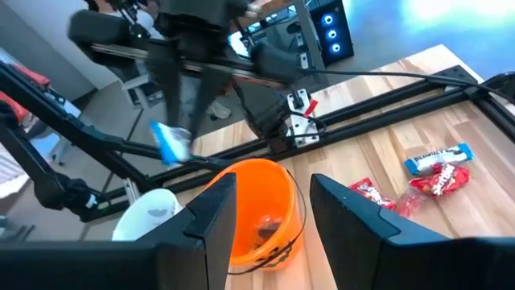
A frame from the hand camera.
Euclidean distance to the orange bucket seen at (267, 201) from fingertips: 14.4 in
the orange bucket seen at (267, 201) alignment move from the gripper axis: right by 0.4 in and down by 8.1 in
